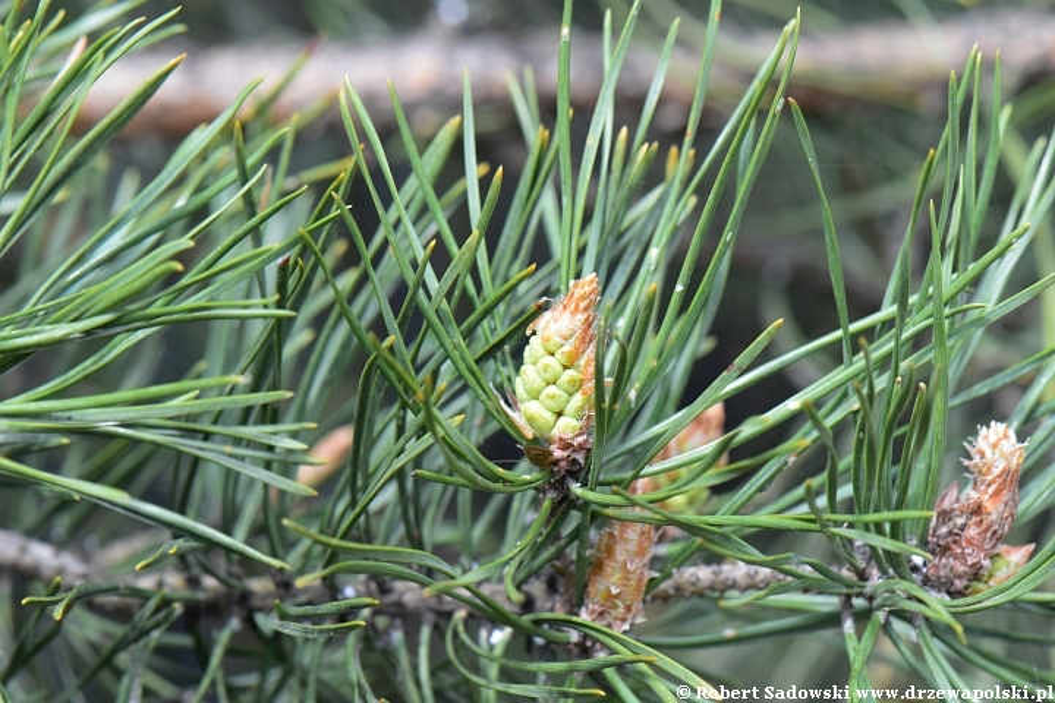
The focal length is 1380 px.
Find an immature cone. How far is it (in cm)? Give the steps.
Pixel: (560, 375)
Edges: (545, 465), (575, 281)
Size in the image = √((575 − 545)² + (465 − 281)²) = 186 px
Physical size ≈ 2.8 cm
Depth = focal length × physical size / size in the image = 1380 × 2.8 / 186 = 20.8 cm
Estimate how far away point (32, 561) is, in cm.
26.2
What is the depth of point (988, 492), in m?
0.219
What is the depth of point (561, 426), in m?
0.209
